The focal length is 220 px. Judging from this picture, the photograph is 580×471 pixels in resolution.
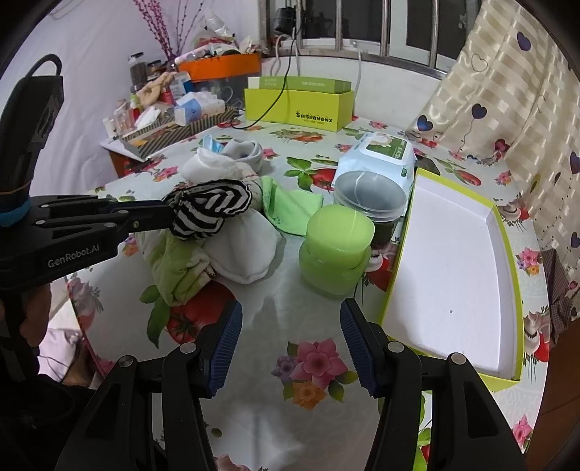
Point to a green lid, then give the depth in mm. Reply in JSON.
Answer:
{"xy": [339, 242], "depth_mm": 148}

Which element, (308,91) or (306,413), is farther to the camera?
(308,91)

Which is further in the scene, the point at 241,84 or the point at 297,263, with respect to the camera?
the point at 241,84

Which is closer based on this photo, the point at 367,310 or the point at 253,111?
the point at 367,310

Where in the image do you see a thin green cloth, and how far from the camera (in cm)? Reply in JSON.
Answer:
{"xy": [290, 206], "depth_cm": 25.1}

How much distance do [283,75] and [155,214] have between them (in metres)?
0.730

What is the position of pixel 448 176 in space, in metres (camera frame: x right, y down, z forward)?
(0.328, -0.127, 0.366)

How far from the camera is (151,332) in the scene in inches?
6.06

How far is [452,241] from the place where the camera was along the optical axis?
228mm

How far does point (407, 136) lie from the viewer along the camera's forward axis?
51.9 cm

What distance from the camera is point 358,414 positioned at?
11.2 centimetres

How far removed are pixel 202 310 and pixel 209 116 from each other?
0.545 m

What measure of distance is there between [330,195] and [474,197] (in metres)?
0.242

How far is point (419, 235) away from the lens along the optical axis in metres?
0.234

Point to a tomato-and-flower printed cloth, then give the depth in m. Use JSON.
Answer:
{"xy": [311, 362], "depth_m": 0.144}

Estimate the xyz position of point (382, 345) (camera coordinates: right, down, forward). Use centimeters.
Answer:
(3.6, 4.3, 7.4)

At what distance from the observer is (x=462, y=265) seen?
0.200 metres

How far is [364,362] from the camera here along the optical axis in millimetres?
73

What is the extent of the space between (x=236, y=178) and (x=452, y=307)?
0.256 metres

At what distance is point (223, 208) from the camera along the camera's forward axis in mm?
166
